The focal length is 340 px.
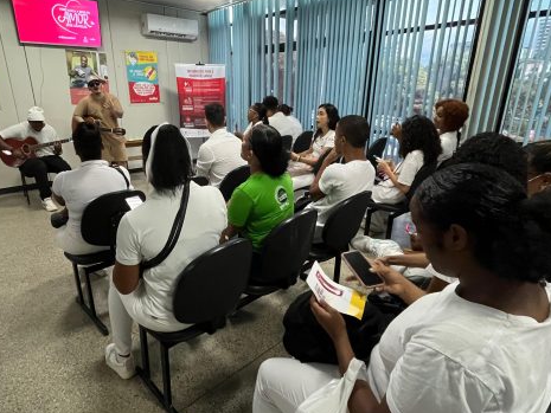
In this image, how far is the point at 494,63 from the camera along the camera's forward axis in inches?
135

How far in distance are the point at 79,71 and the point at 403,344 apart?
5.74 meters

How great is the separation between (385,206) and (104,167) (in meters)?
2.17

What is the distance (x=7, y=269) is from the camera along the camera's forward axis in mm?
2619

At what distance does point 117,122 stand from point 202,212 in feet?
15.0

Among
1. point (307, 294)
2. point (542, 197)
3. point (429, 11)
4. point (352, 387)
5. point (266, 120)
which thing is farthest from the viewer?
point (266, 120)

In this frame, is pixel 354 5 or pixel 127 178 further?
pixel 354 5

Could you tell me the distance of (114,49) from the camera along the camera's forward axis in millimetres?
5154

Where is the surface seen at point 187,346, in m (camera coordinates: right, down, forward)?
(-0.53, 0.83, 1.95)

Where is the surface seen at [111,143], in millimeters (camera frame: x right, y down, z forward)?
(-2491, -952, 4872)

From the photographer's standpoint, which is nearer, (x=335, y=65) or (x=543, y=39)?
(x=543, y=39)

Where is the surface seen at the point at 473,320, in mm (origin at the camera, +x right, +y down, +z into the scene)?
(367, 213, 665)

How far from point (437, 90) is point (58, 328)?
167 inches

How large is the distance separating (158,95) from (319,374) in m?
5.85

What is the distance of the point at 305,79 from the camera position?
202 inches

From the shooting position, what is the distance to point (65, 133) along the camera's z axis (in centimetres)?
494

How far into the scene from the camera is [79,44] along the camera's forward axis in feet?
15.6

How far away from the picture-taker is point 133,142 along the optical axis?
544cm

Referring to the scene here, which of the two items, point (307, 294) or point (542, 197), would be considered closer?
point (542, 197)

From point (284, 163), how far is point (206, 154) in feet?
4.09

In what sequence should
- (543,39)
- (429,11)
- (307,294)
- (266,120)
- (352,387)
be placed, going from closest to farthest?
(352,387) < (307,294) < (543,39) < (429,11) < (266,120)

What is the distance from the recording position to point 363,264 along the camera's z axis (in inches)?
53.8

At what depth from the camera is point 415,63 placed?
4.01m
